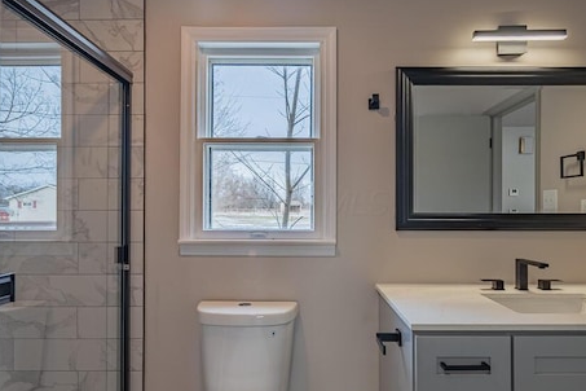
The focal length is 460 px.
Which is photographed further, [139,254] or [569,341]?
[139,254]

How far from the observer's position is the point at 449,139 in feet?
6.78

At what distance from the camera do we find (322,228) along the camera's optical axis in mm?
2122

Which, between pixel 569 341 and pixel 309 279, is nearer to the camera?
pixel 569 341

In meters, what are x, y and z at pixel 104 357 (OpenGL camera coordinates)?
(-0.84, -0.72, -2.05)

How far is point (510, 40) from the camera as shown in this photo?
6.68 ft

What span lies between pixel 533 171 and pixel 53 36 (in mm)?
2029

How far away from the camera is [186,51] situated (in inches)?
83.8

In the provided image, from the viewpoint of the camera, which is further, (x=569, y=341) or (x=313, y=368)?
(x=313, y=368)

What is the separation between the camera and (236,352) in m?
1.91

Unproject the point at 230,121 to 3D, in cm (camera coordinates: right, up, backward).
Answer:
(-29, 35, -219)

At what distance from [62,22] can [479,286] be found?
196 cm

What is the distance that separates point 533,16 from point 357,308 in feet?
5.18

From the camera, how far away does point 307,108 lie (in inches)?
86.3

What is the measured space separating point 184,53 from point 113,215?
0.81 m

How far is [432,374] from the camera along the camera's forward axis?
137 cm

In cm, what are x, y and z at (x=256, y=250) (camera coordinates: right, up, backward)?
(-17, -25, -211)

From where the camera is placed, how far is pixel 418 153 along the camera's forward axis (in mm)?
2076

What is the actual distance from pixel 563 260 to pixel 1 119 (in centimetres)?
245

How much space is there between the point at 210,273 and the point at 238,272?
0.13 metres

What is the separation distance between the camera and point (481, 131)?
206 centimetres
